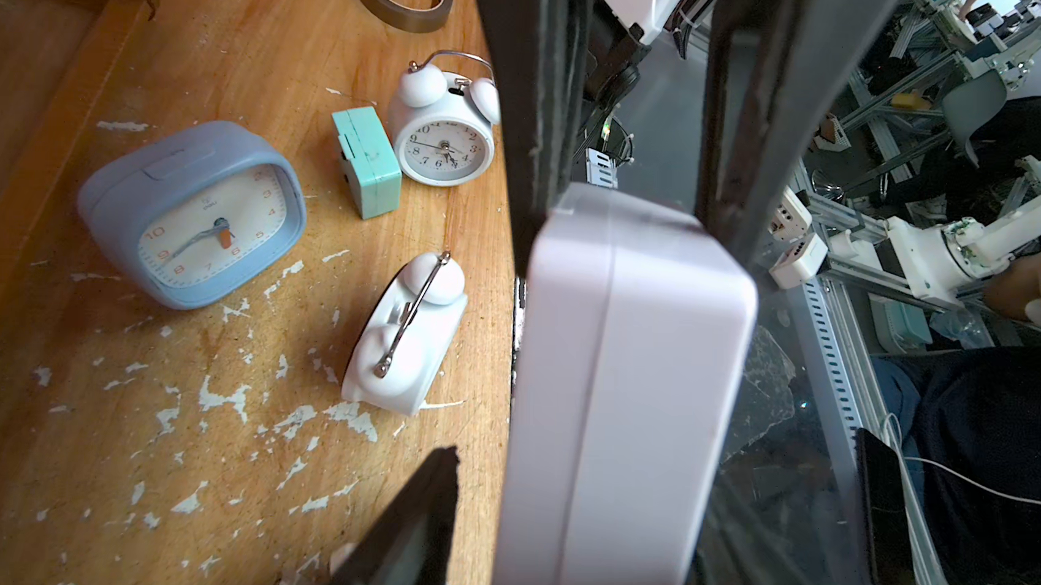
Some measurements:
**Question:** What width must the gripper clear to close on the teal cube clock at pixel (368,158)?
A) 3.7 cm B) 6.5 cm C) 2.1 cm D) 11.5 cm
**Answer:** A

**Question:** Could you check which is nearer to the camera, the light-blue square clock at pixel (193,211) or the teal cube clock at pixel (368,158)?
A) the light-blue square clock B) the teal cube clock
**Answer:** A

